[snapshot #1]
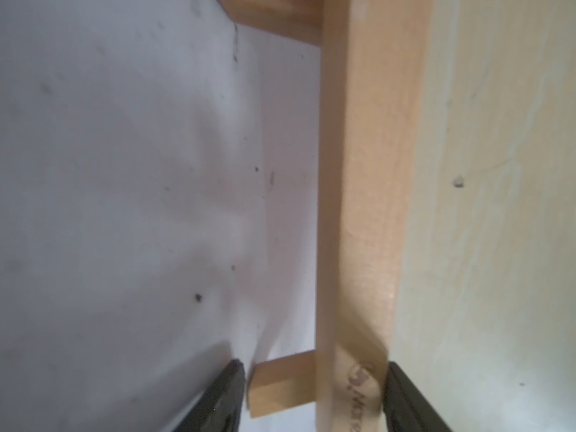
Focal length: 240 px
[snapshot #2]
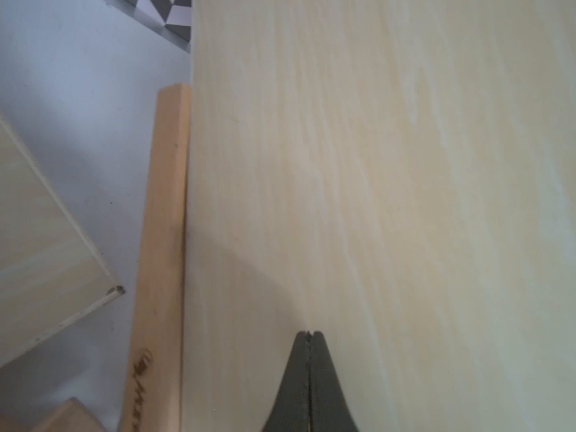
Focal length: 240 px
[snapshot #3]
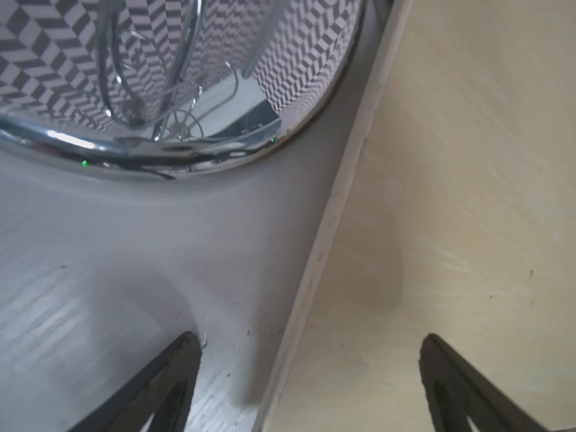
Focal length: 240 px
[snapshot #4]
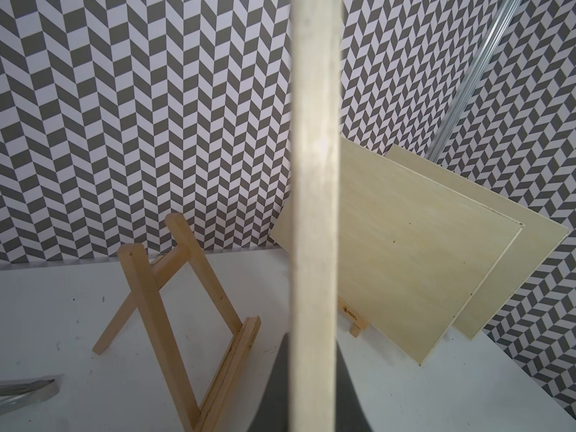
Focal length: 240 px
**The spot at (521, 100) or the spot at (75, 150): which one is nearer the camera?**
the spot at (75, 150)

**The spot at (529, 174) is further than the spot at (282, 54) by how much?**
approx. 14.8 cm

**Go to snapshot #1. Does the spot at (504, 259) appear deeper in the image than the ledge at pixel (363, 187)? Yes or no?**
yes

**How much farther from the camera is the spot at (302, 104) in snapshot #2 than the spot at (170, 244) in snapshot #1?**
4.6 cm

